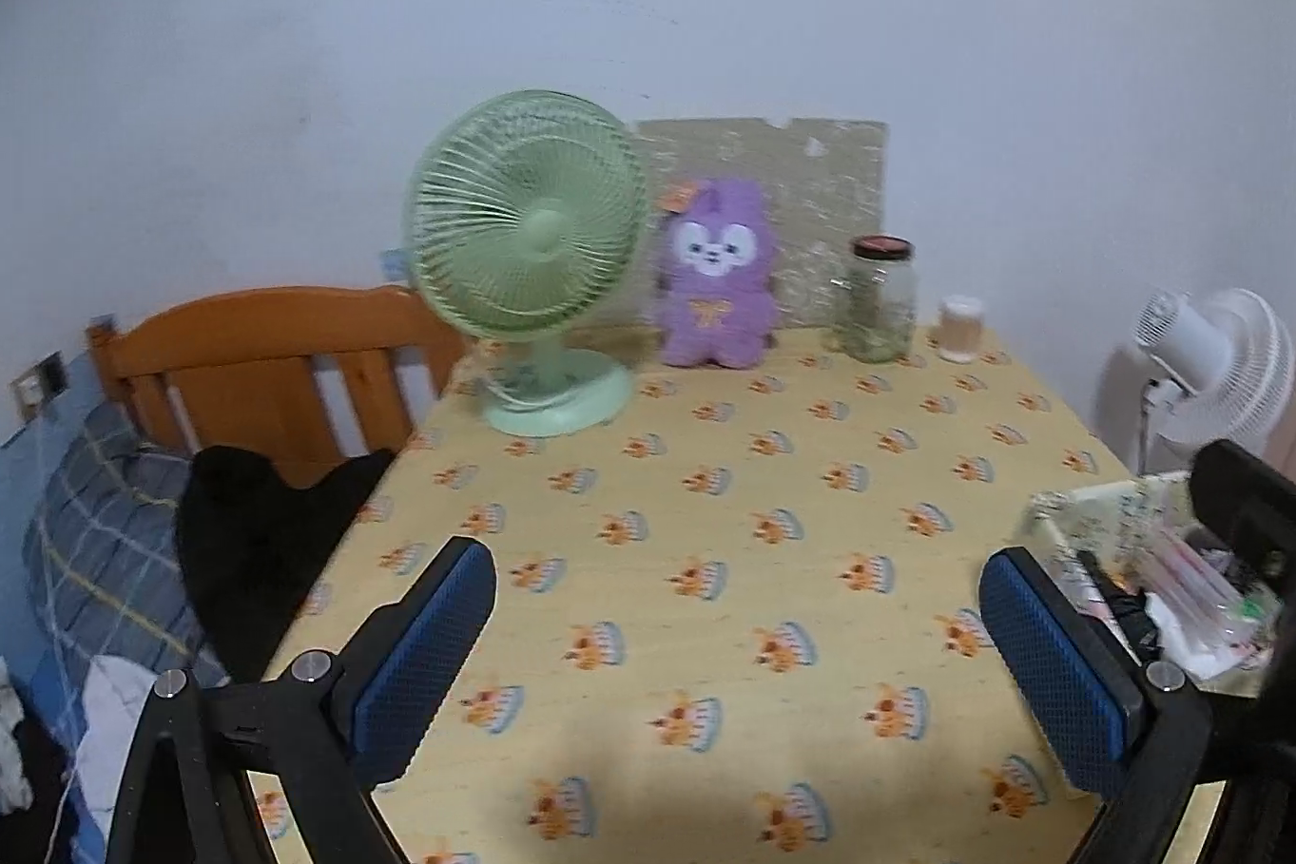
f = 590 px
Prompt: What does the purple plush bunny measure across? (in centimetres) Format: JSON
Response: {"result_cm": 12.7}

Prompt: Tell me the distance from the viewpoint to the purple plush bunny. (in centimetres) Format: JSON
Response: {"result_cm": 65.8}

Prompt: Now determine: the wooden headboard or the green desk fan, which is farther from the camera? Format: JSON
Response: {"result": "wooden headboard"}

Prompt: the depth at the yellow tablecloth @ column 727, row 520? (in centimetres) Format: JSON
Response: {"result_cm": 45.0}

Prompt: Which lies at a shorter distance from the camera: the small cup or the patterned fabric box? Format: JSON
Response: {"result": "patterned fabric box"}

